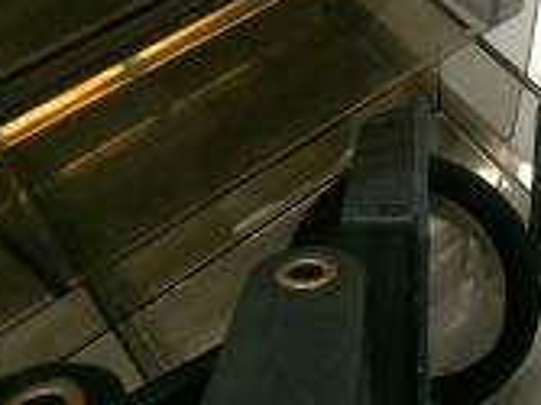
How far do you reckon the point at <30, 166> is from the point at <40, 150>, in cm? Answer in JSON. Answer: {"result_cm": 0.2}
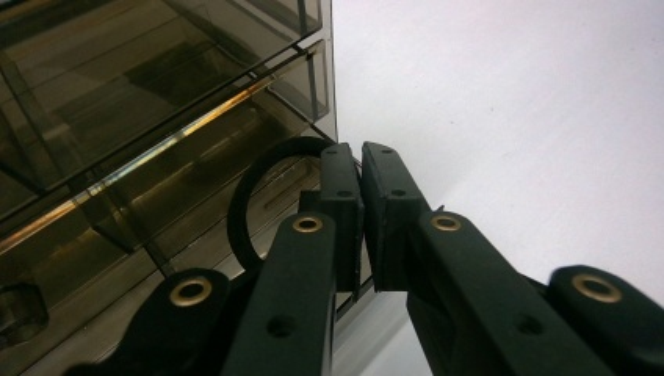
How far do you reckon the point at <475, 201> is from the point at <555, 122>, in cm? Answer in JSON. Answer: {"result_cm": 6.4}
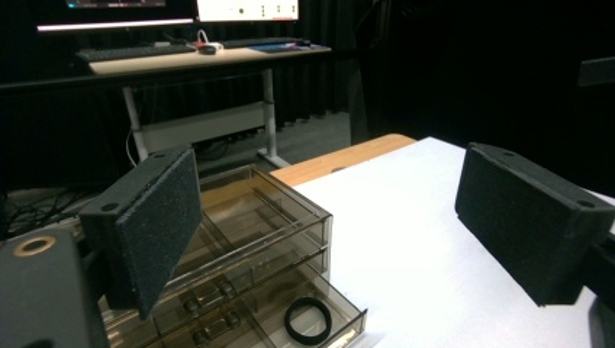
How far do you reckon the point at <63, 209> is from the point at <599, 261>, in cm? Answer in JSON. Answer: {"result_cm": 208.7}
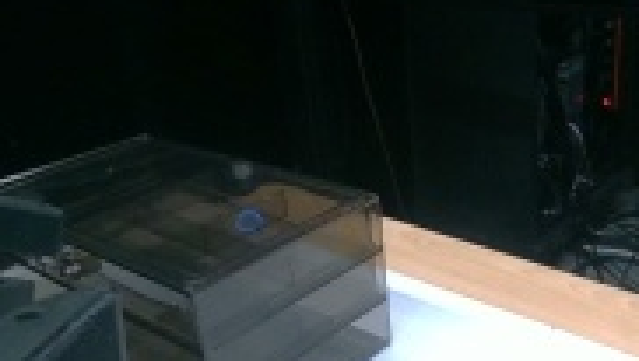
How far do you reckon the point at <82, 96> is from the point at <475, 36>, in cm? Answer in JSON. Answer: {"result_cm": 95.0}
